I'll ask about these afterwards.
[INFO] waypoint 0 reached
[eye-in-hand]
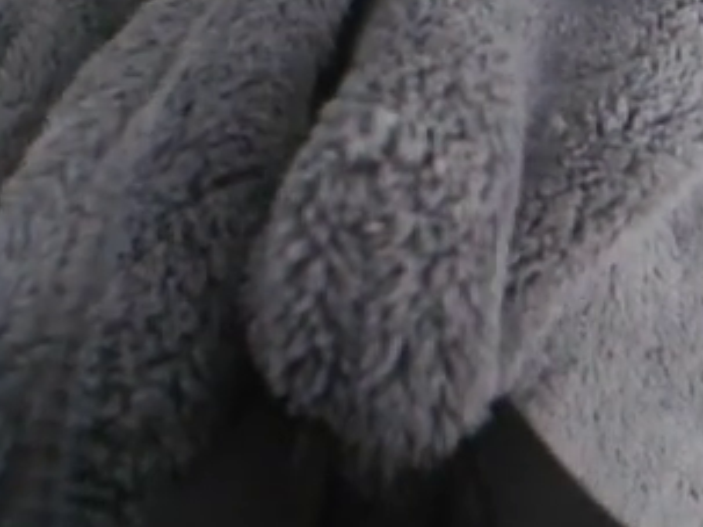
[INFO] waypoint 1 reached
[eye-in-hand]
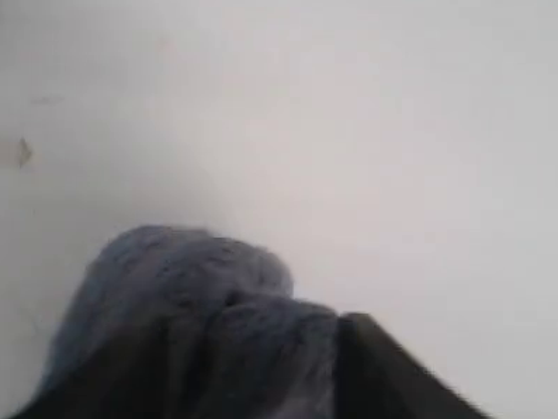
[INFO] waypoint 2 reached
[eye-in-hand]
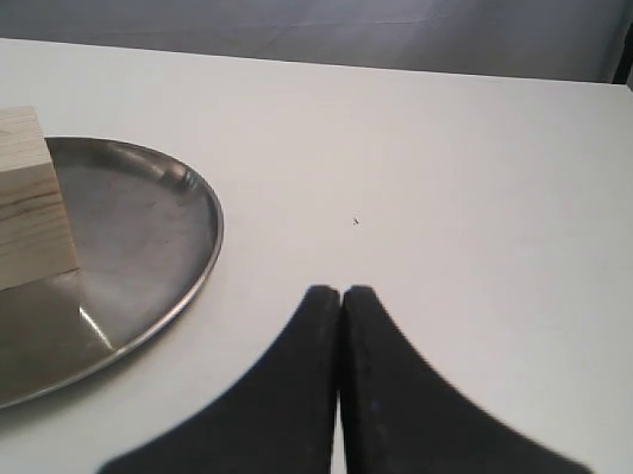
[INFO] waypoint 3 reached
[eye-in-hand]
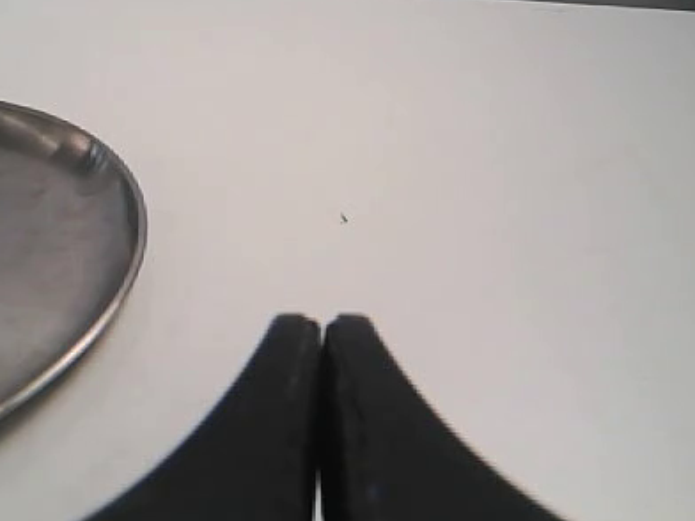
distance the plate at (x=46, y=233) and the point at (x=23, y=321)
They're about 0.057 m apart.

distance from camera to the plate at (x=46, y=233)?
0.402 m or so.

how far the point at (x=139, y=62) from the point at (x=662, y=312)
Estimated: 0.339 m.

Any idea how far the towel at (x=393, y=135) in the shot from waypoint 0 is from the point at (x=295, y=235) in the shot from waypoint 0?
roughly 0.013 m

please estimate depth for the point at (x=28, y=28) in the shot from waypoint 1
About 0.452 m from the camera.

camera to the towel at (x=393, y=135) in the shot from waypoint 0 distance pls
Close to 0.106 m.

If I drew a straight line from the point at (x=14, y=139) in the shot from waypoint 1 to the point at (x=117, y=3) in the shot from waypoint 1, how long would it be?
My estimate is 0.129 m.

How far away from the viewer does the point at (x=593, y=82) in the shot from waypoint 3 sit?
Its depth is about 0.572 m.

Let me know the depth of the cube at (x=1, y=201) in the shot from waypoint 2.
0.330 m from the camera.

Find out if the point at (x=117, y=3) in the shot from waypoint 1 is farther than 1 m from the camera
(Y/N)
N

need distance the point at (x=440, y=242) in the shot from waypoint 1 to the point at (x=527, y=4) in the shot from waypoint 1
Looks like 0.223 m.

